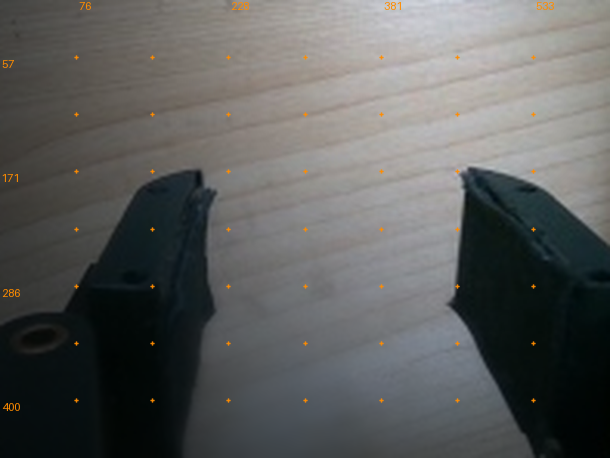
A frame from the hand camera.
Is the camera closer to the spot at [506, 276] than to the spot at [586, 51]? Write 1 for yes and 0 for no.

1

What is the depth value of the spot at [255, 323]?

15.4 cm

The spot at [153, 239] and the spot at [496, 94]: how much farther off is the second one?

11.1 cm

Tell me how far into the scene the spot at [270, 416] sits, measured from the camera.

14.4 cm

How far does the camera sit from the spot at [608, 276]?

7.6 cm

